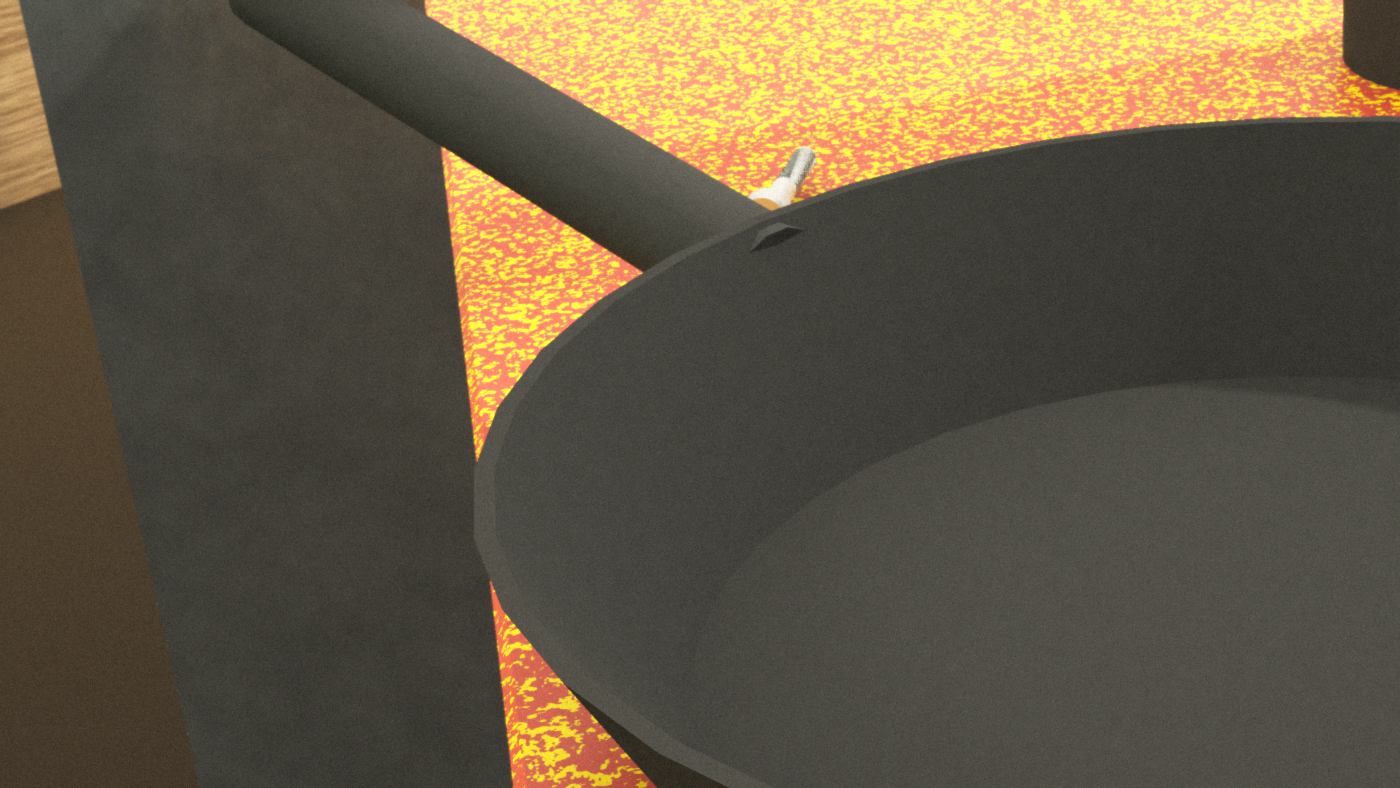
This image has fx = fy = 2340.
Which one's nearer, the point at (x=1210, y=186) or the point at (x=375, y=597)?
[a] the point at (x=1210, y=186)
[b] the point at (x=375, y=597)
Answer: a
Looking at this photo, what's the depth of the point at (x=622, y=463)?
[a] 37 cm
[b] 72 cm
[c] 140 cm
Answer: a
Which is nearer in depth, the point at (x=1114, y=268) or the point at (x=259, y=385)?
[a] the point at (x=259, y=385)
[b] the point at (x=1114, y=268)
Answer: b
What's the distance to the point at (x=1324, y=559) from the camera position?
[a] 37 cm
[b] 117 cm
[c] 206 cm
[d] 66 cm
Answer: a
I'd like the distance from the camera to the point at (x=289, y=181).
[a] 81 cm
[b] 142 cm
Answer: b
how far away is the point at (x=1324, y=559) from the point at (x=259, y=385)
[a] 116 cm
[b] 67 cm
Answer: a
